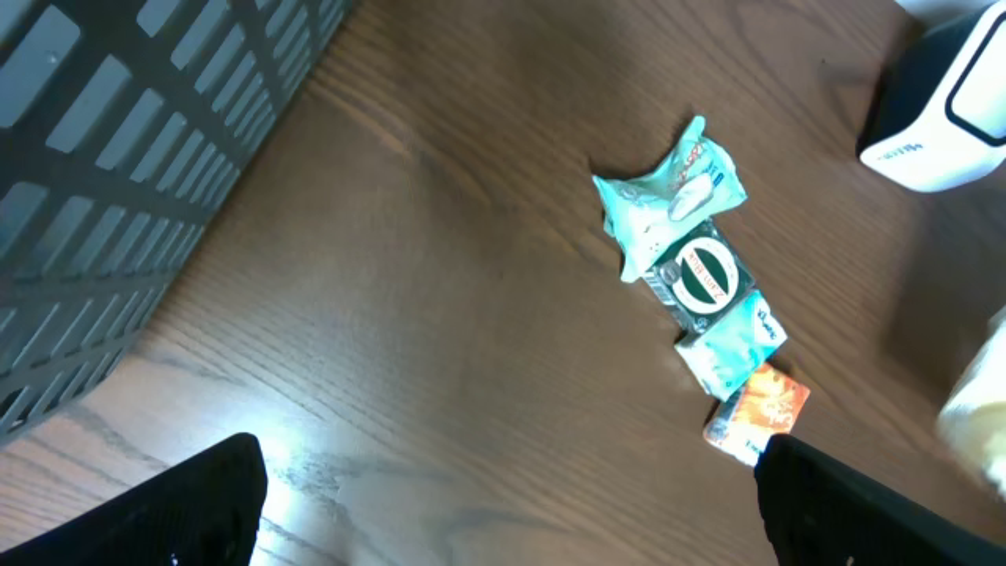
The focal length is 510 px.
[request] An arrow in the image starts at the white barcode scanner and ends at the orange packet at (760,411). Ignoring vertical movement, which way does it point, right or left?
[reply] left
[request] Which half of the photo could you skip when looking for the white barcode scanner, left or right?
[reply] left
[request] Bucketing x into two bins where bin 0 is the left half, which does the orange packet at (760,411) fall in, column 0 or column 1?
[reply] column 1
